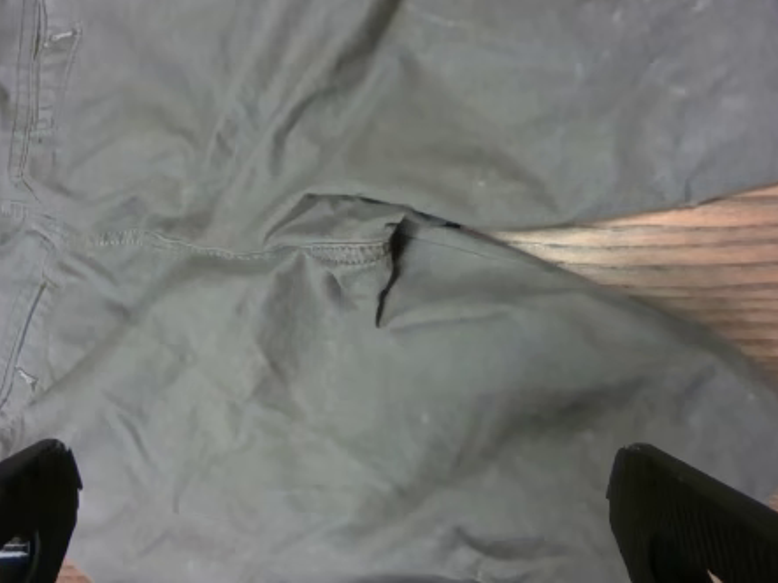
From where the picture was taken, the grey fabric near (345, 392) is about 0.31 meters away.
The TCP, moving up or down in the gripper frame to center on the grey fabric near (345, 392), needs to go 0.12 meters down.
